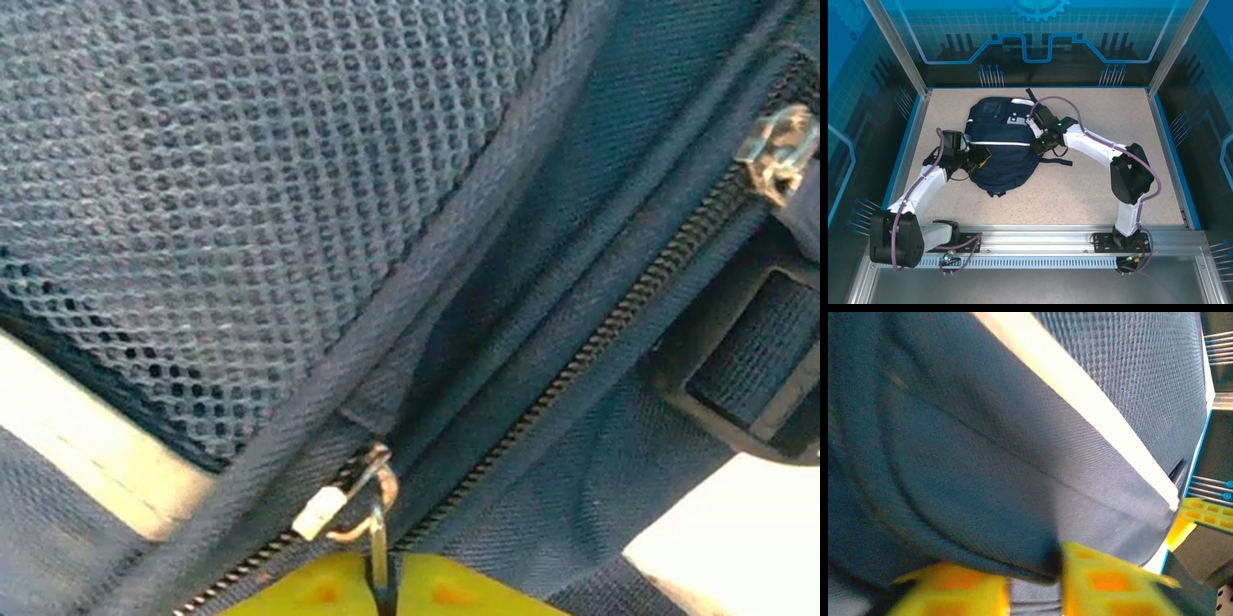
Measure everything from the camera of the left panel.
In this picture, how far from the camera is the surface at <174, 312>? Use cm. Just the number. 7.9
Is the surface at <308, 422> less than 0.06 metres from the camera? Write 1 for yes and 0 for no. 0
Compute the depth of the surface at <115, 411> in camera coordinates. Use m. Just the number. 0.079
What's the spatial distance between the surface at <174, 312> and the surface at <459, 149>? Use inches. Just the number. 1.4
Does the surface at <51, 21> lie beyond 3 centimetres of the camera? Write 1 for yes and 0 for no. 1
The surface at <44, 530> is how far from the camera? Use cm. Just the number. 8.6
